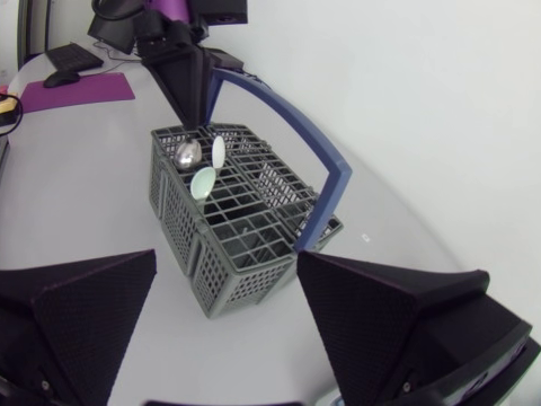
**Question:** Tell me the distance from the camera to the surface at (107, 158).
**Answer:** About 388mm.

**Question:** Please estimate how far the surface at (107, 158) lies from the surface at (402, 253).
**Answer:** About 619mm.

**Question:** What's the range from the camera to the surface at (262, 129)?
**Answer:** About 673mm.

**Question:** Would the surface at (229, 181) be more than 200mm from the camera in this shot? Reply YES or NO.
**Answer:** YES.

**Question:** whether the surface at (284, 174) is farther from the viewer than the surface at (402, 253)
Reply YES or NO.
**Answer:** NO.

